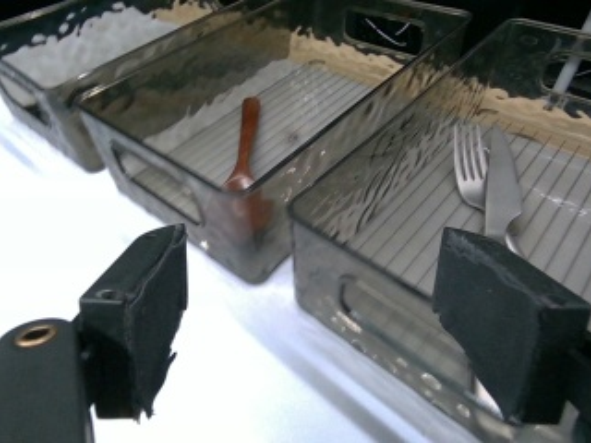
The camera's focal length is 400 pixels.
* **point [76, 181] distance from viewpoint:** 30.9 cm
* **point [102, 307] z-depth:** 6.2 cm
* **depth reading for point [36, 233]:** 27.4 cm
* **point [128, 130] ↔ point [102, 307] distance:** 25.6 cm
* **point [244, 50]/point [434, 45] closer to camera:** point [434, 45]
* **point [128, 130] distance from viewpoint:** 28.6 cm
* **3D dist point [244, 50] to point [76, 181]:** 18.3 cm
